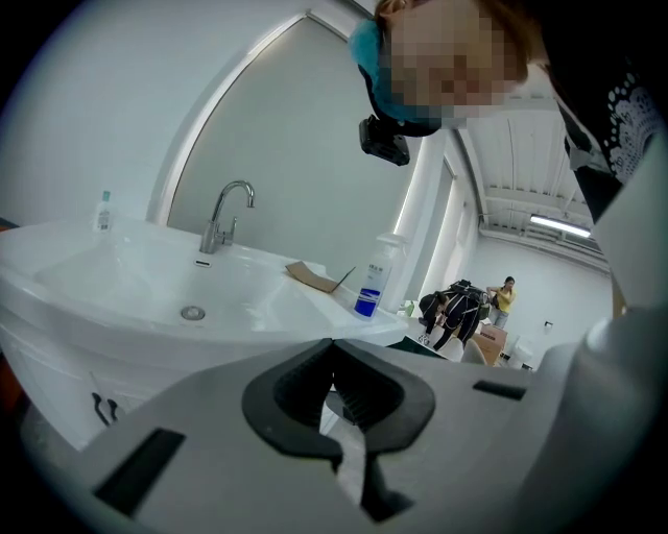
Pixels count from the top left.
Operator: From where this photo was taken, how far away is the spot at pixel (235, 246)?
Robot: About 0.54 m.
Operator: How far is it from the spot at pixel (339, 154) over to the spot at pixel (452, 143)?
Robot: About 1.62 m.
Operator: The spot at pixel (305, 222) to the spot at pixel (470, 196), how far?
Robot: About 2.94 m.
Operator: Depth of the spot at pixel (470, 196) from the viewer?
Robot: About 2.05 m.
Operator: How far does the spot at pixel (339, 154) lie from the point of view of this shot?
Robot: About 0.85 m.
